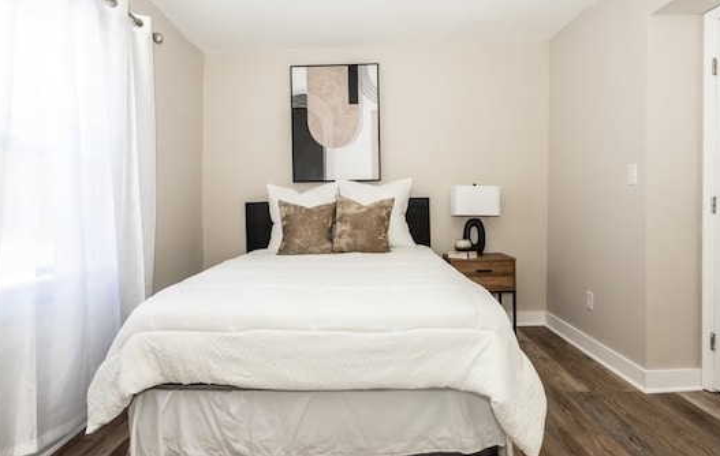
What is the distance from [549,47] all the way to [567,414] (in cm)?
293

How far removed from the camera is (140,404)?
62.5 inches

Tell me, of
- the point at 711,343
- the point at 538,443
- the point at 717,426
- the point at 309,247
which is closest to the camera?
the point at 538,443

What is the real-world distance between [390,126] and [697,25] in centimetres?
214

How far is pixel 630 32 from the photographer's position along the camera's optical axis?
8.17 ft

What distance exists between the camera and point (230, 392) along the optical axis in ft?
5.19

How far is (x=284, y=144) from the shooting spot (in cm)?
382

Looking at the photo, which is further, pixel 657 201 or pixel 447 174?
pixel 447 174

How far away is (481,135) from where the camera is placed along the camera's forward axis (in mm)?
3698

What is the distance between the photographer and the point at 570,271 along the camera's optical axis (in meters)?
3.24

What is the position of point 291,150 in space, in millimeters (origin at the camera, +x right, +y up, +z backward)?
(-577, 656, -3813)

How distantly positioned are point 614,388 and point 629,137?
1.44m

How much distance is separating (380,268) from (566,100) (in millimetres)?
2170

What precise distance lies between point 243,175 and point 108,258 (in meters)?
1.78

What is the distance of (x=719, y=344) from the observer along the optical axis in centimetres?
220

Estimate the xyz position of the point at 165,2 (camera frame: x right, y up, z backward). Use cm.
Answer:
(-126, 147, -299)

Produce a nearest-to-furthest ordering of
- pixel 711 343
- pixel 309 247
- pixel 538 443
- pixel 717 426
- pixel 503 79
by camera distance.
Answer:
1. pixel 538 443
2. pixel 717 426
3. pixel 711 343
4. pixel 309 247
5. pixel 503 79

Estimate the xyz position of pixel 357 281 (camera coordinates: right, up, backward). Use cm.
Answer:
(-1, -24, -192)

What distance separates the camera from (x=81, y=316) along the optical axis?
6.53ft

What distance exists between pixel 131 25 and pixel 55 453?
2.15 meters

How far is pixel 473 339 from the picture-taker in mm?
1469

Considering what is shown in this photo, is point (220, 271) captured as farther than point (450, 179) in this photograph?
No

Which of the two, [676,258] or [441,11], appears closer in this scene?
[676,258]
